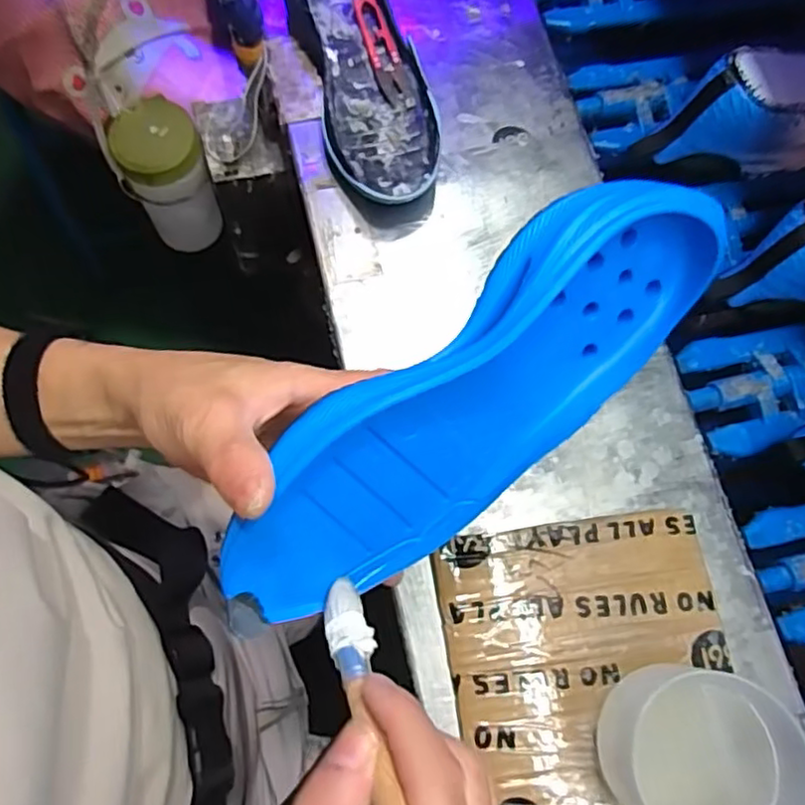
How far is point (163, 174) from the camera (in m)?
0.586
